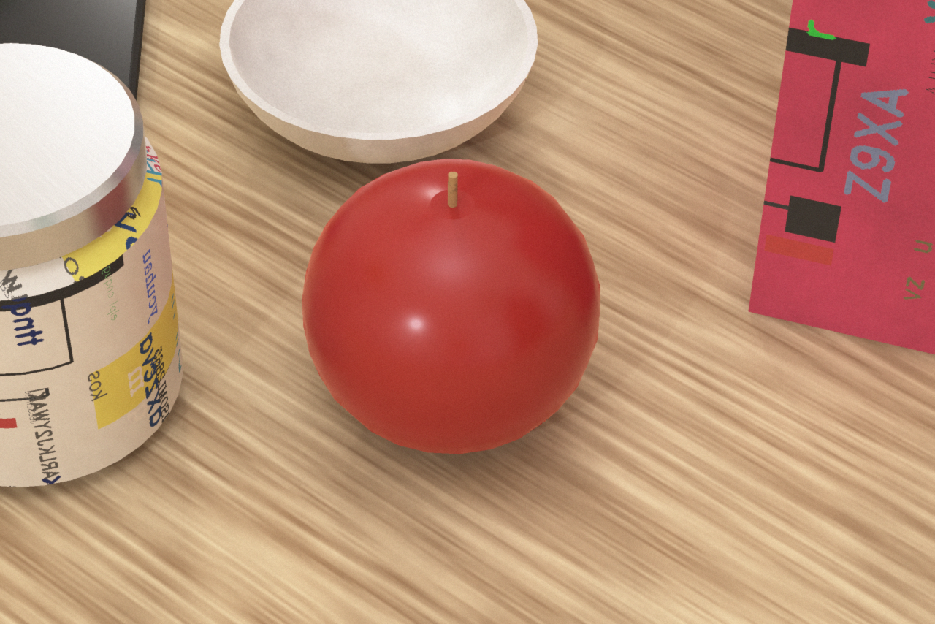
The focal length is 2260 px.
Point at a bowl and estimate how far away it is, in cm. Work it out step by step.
Pixel: (378, 71)
Endpoints: (232, 81), (524, 81)
Size in the image = 524 - 232 = 292 px
Actual size ≈ 8.9 cm
Distance from the camera = focal length × actual size / size in the image = 2260 × 8.9 / 292 = 68.9 cm
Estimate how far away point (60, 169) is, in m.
0.559
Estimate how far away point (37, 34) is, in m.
0.737
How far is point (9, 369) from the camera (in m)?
0.572
